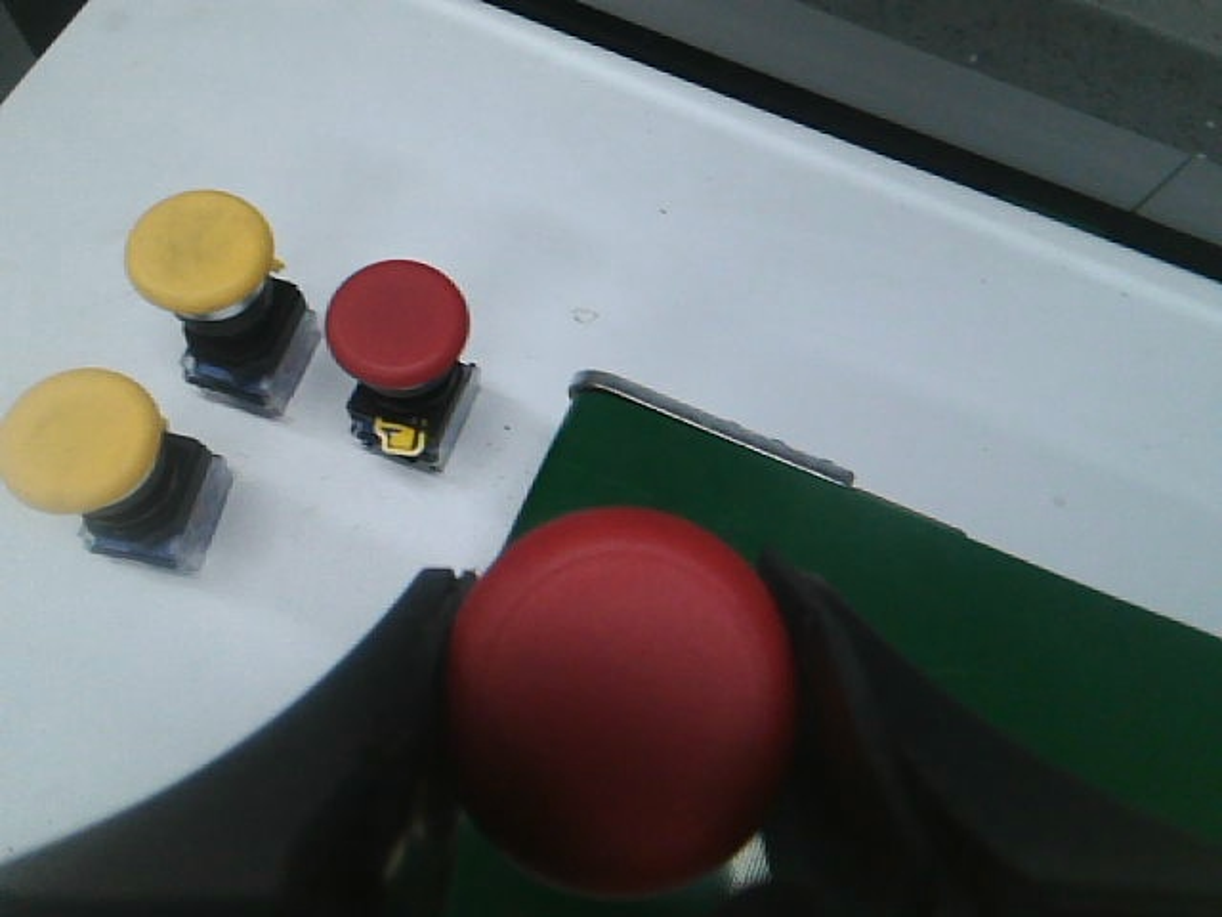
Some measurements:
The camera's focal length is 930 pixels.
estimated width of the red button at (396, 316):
1.5 in
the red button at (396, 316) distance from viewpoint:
9.9 in
